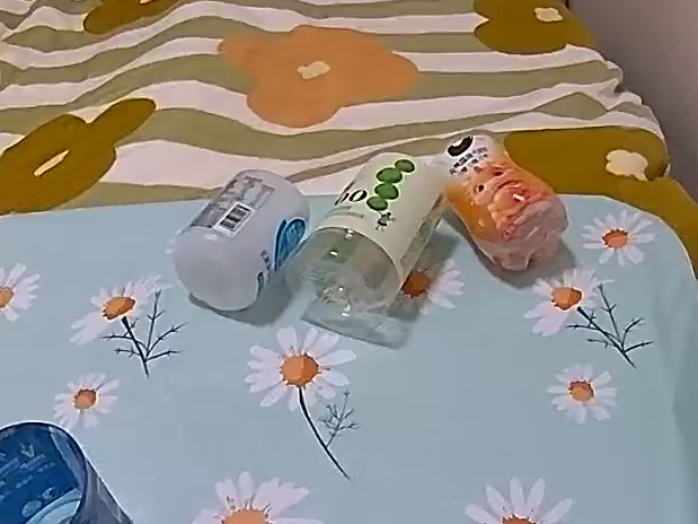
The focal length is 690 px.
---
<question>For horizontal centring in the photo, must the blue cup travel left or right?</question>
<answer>right</answer>
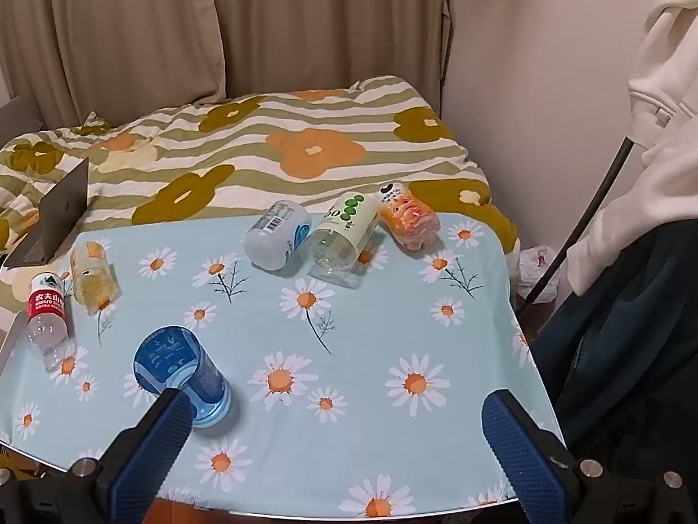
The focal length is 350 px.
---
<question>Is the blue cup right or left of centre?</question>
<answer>left</answer>
